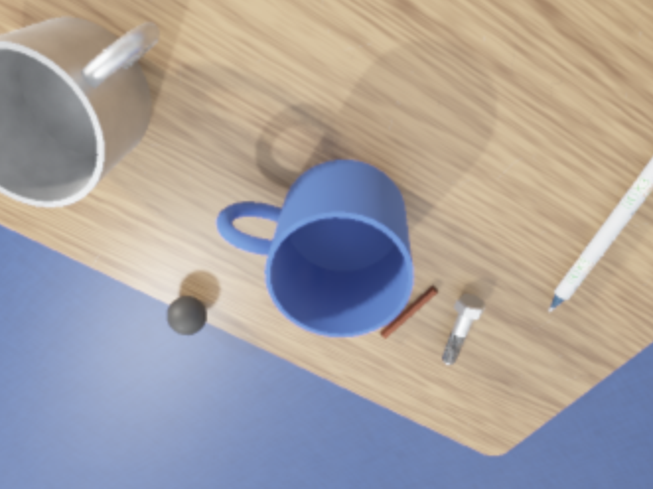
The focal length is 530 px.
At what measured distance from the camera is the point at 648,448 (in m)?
0.464

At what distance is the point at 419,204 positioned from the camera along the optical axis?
364mm

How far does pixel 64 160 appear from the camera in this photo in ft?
1.120

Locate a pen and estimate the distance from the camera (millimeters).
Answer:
(626, 208), 347 millimeters

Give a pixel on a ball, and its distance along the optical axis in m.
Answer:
[186,316], 0.388 m

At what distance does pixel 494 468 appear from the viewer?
0.491m

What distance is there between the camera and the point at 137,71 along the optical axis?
32.5cm

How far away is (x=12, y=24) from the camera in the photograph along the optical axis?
32.4cm

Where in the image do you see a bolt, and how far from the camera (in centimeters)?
(460,326), 39.3 centimeters

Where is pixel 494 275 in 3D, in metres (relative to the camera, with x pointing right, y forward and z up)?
(0.120, 0.387, -0.024)

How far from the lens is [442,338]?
1.370 ft

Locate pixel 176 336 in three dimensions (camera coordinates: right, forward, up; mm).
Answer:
(-128, 436, -79)

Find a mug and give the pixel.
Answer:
(332, 255)

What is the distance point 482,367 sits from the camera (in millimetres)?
430
